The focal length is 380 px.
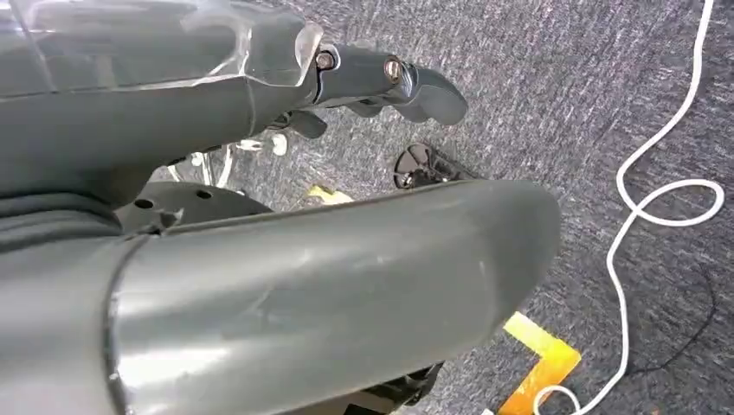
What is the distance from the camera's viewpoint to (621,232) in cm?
53.0

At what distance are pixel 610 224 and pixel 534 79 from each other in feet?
0.786

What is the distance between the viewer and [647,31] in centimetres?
47.8

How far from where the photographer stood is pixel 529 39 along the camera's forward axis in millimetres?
554

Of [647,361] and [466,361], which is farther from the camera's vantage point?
[466,361]

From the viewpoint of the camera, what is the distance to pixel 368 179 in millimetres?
759

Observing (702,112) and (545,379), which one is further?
(545,379)

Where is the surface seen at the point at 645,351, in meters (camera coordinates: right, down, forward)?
(0.408, 0.208, 0.543)

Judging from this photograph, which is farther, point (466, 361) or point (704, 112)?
point (466, 361)

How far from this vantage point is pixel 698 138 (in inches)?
18.48

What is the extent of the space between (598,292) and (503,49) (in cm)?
39.9

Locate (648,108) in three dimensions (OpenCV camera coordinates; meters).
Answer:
(0.374, -0.133, 0.492)

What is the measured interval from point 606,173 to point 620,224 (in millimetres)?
76

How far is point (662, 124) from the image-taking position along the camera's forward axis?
48.7 centimetres

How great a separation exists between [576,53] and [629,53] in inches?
2.47

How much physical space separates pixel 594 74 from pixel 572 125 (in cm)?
7.2

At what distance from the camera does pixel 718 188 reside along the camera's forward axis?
0.465 m

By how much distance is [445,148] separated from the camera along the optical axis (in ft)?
2.156

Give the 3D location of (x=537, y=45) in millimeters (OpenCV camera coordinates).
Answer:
(252, -242, 550)

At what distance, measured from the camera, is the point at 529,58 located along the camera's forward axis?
0.559m

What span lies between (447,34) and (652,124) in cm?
32.7
